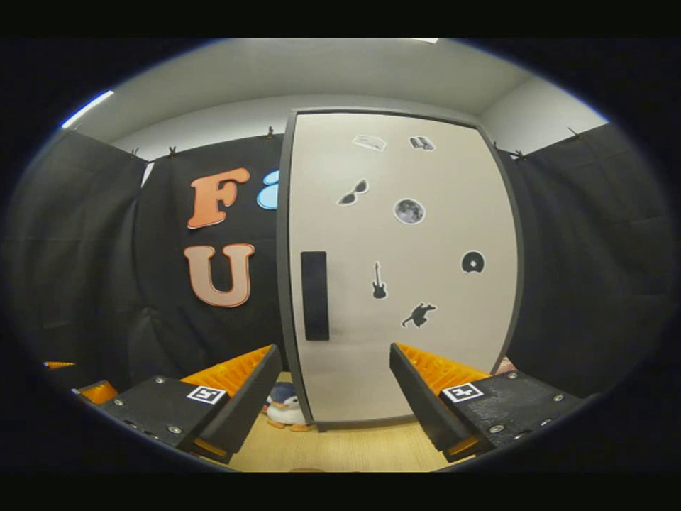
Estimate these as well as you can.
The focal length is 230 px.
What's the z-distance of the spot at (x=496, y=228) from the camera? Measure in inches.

12.3 in

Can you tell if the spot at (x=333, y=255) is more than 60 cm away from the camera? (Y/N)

N

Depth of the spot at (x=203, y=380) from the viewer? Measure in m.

0.077 m

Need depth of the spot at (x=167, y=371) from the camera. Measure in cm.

65.0 cm

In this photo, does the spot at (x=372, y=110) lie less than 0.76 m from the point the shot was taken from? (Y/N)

Y

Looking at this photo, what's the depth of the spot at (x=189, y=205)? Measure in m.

0.755 m

